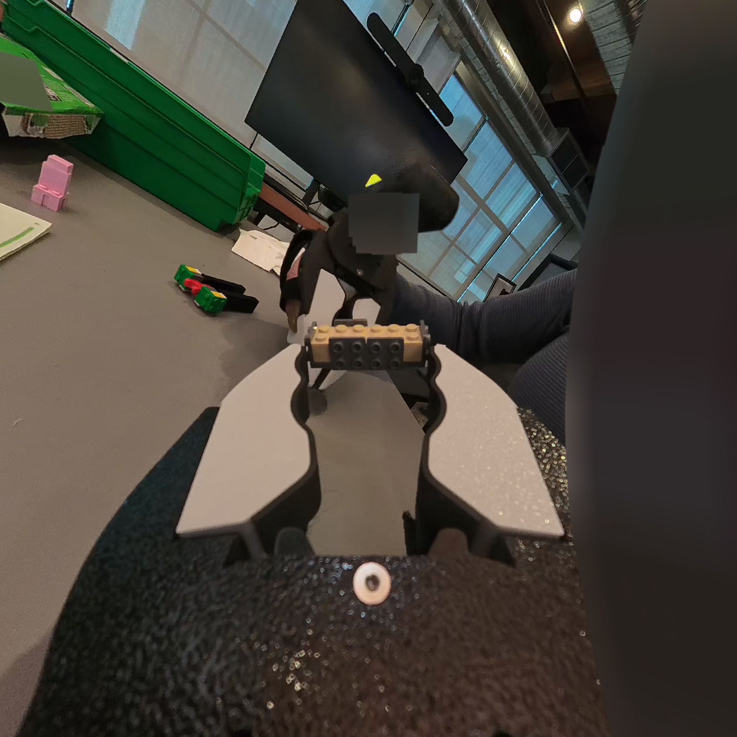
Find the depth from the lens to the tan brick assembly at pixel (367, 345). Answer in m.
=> Its depth is about 0.130m.
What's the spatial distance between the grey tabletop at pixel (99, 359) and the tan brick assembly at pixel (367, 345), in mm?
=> 157mm
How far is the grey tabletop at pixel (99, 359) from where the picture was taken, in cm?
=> Estimated at 17.4cm.
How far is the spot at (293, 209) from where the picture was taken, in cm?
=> The camera is 73.7cm from the spot at (293, 209).
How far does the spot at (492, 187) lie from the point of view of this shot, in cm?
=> Maybe 446.5cm.
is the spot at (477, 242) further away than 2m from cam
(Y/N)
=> Y.
